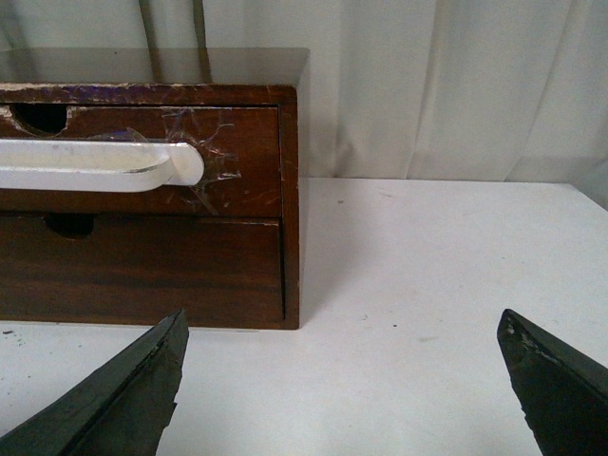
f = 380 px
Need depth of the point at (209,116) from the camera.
Its depth is about 24.3 cm.
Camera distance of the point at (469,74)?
Close to 53.4 cm.
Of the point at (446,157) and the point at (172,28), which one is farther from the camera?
I think the point at (446,157).
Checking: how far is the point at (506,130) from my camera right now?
Maybe 58.1 cm.
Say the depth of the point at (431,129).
Somewhere near 58.3 cm.
